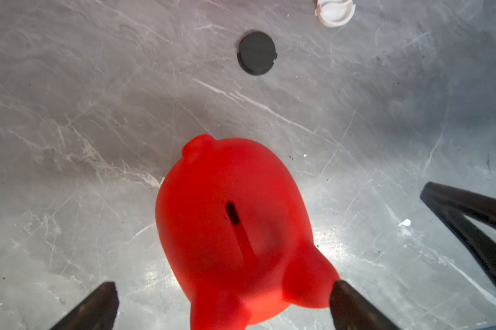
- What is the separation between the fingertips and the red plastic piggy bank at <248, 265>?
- Approx. 2.1 cm
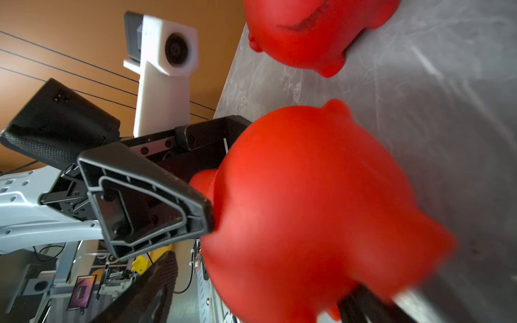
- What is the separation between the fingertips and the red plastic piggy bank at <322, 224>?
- Approx. 4.5 cm
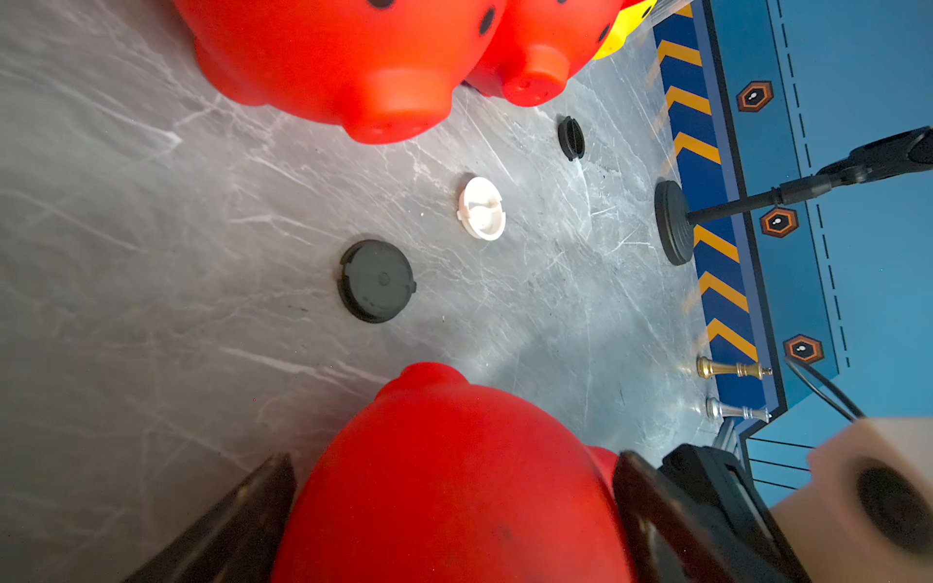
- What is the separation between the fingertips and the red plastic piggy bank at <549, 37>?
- Approx. 16.8 cm
